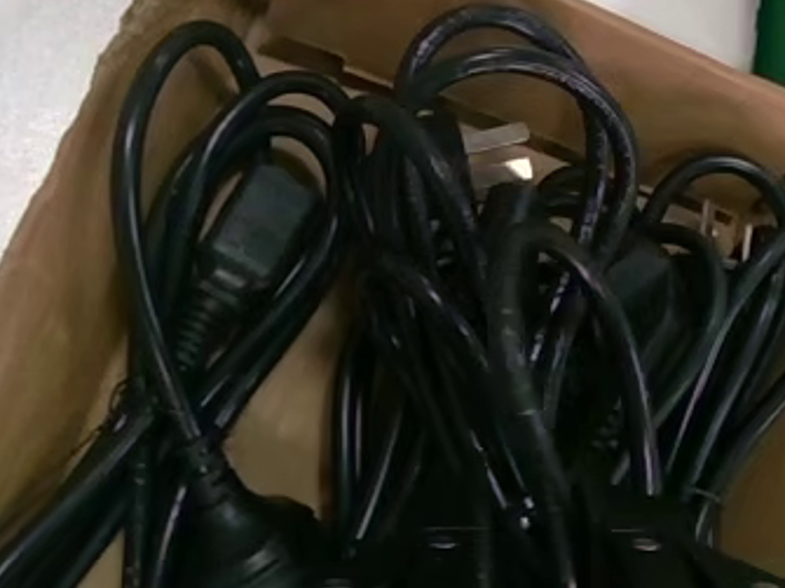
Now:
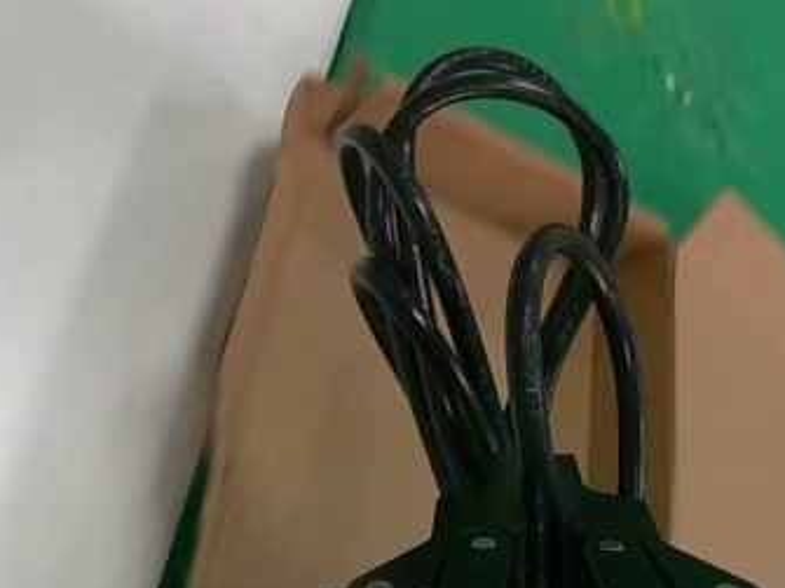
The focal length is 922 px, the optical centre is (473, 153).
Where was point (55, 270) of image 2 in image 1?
out of view
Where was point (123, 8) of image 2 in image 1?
out of view
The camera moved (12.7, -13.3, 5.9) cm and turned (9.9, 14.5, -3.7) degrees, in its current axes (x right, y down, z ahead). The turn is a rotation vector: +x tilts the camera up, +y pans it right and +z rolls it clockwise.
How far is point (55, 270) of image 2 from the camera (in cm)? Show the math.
In image 1: out of view, so can't triangulate
Depth by eye ≈ 34.1 cm
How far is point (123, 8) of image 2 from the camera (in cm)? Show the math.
In image 1: out of view, so can't triangulate
Depth by eye ≈ 40.4 cm
